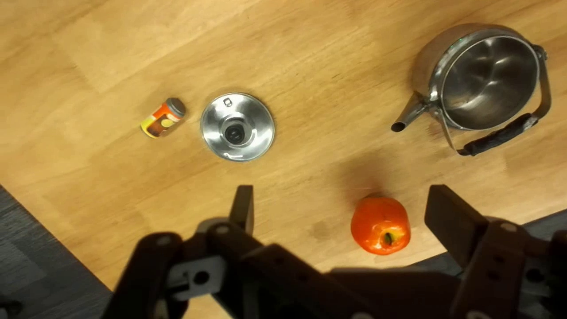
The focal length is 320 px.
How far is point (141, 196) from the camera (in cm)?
47.9
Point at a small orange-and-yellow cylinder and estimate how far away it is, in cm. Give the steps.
Position in the image: (163, 118)
Edges: (146, 134), (182, 102)
Span in the image = √((182 − 146)² + (134 − 102)²) = 48 px
Physical span ≈ 6.1 cm
Distance = focal length × physical span / span in the image = 320 × 6.1 / 48 = 40.7 cm
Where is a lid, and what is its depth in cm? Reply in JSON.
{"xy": [237, 126], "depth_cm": 40.0}
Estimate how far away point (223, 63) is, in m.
0.394
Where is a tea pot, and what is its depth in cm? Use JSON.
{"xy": [439, 67], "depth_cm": 33.2}
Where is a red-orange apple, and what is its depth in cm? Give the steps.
Position in the image: (381, 226)
Edges: (351, 225), (409, 225)
Span in the image = 409 − 351 = 58 px
Physical span ≈ 7.4 cm
Distance = focal length × physical span / span in the image = 320 × 7.4 / 58 = 40.8 cm
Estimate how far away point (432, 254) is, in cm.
52.4
